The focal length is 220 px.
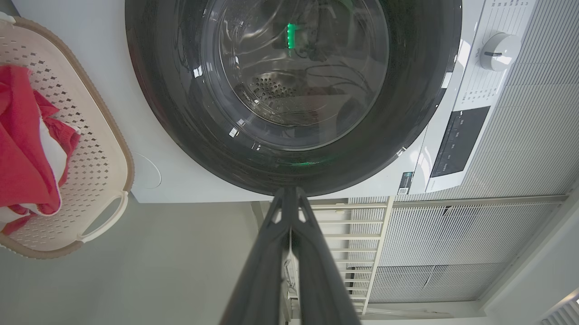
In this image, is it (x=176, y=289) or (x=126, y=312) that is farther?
(x=176, y=289)

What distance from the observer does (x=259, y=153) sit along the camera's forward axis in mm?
407

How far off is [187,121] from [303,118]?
0.196 m

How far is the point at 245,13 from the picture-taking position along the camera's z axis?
322 millimetres

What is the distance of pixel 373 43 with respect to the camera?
1.022 ft

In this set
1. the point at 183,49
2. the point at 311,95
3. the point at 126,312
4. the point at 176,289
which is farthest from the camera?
the point at 176,289

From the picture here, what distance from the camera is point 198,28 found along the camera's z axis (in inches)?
12.12

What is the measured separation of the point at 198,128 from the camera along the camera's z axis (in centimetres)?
36.2

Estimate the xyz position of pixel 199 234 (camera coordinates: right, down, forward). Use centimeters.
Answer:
(-35.6, 30.6, 86.3)

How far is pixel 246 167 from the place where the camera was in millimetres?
406

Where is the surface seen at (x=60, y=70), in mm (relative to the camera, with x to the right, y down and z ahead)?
(-330, -124, 300)

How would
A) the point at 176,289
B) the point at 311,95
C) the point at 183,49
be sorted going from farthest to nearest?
the point at 176,289 → the point at 311,95 → the point at 183,49

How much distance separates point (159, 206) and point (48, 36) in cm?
49.1

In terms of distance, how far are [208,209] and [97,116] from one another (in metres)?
0.677

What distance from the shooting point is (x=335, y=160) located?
39.5 cm

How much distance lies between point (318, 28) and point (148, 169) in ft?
1.395

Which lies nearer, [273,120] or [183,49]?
[183,49]

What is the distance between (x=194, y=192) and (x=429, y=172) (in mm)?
505

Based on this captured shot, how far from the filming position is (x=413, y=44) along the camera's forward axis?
0.286 meters

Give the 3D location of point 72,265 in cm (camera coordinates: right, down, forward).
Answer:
(-39.8, 20.0, 38.1)

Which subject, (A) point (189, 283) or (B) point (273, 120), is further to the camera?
(A) point (189, 283)

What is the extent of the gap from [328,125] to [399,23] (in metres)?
0.178

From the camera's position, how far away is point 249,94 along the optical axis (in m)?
0.390
